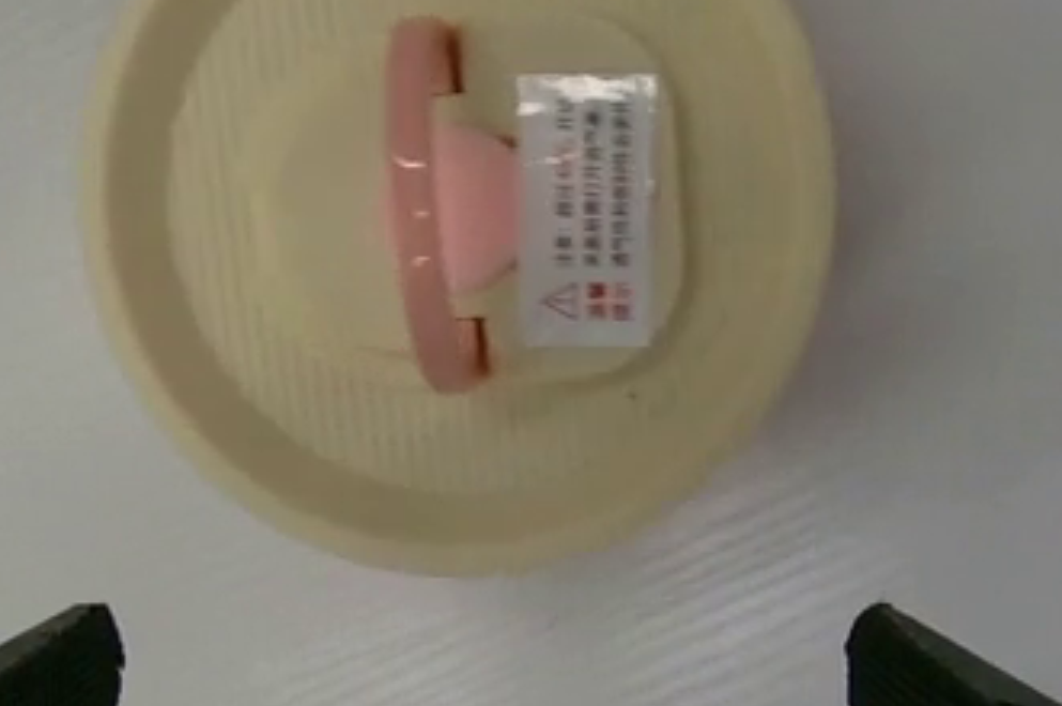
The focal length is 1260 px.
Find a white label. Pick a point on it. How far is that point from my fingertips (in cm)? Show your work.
Where the fingertips would meet: at (475, 631), depth ≈ 14.9 cm
White label: at (588, 126), depth ≈ 18.4 cm
Ahead = object depth - fingertip depth = 18.4 - 14.9 = 3.5 cm
Right of the fingertips ≈ 1.6 cm
Down from the fingertips ≈ -6.9 cm
Straight-line distance = √(ahead² + right² + down²) = √(3.5² + 1.6² + (-6.9)²) = 7.9 cm
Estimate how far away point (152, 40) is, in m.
0.189
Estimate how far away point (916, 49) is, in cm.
23.9
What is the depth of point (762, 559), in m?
0.263
